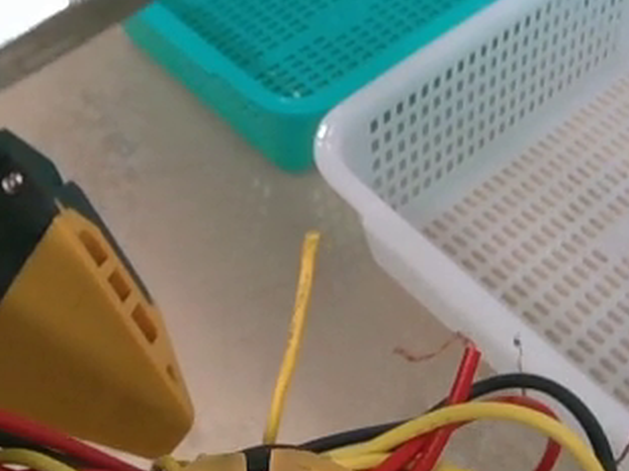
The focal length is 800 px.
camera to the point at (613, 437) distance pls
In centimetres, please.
It's about 33.5cm away.

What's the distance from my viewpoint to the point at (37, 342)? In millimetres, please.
I'd estimate 192mm.

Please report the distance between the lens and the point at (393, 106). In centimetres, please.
It's roughly 44.6cm from the lens.

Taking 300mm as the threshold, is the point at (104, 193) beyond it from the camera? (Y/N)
Y

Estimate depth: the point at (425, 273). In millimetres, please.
374mm or so.

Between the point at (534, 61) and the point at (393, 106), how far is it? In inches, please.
Straight line: 5.5in.

